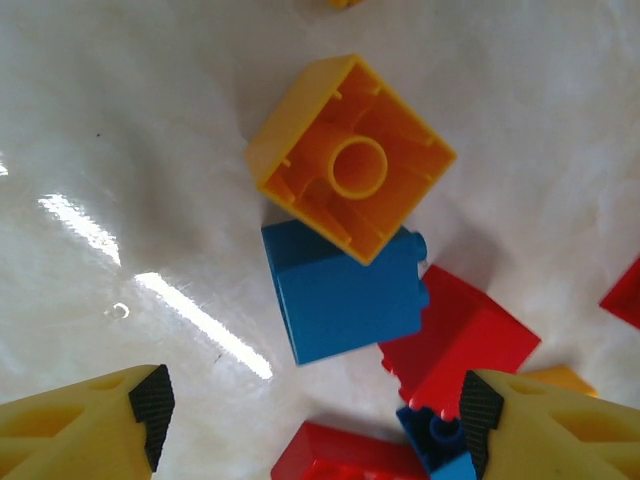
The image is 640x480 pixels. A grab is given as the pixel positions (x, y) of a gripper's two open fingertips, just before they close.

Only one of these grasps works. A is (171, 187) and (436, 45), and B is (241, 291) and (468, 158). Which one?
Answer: A

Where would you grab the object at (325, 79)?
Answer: [[173, 175], [459, 119]]

